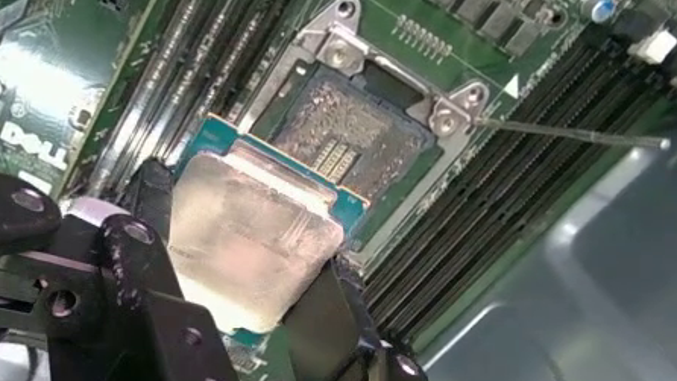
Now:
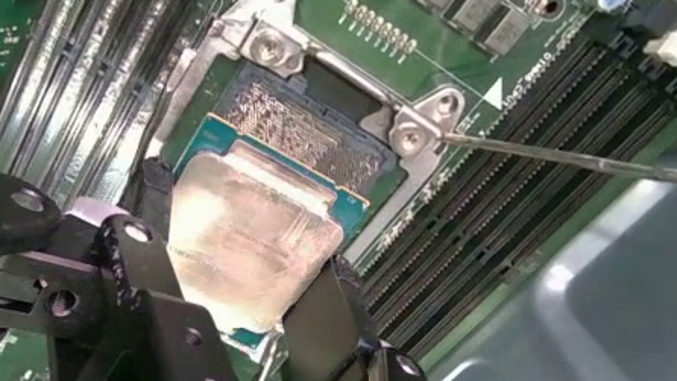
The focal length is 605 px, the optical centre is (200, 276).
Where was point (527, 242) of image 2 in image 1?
[539, 204]
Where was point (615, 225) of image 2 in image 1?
[610, 189]
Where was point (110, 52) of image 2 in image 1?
[215, 58]
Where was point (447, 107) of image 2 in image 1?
[475, 97]
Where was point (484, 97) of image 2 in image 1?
[505, 89]
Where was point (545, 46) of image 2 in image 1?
[552, 48]
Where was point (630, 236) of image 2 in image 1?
[622, 198]
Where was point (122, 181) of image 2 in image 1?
hidden
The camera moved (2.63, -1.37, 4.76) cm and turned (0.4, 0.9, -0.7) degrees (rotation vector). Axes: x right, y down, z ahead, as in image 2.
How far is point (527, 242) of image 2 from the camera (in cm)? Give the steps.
Match in image 1: (539, 204)
Lens distortion: small
Corrected for the turn = (539, 204) rotated by (-0.4, -0.9, 0.7) degrees = (527, 213)
Shift in y = 213 - 242 = -29 px
Pixels from centre = 213 - 276 = -63 px
Depth = (focal length * move down - pixels from centre * move ahead) / shift = (605 * (-1.37) - (-63) * 4.76) / (-29) = (-828.85 - (-299.88)) / (-29) = -528.97 / (-29) = 18.2 cm
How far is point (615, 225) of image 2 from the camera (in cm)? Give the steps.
Match in image 1: (610, 189)
Lens distortion: small
Corrected for the turn = (610, 189) rotated by (-0.4, -0.9, 0.7) degrees = (597, 199)
Shift in y = 199 - 225 = -26 px
Pixels from centre = 199 - 276 = -77 px
Depth = (focal length * move down - pixels from centre * move ahead) / shift = (605 * (-1.37) - (-77) * 4.76) / (-26) = (-828.85 - (-366.52)) / (-26) = -462.33 / (-26) = 17.8 cm
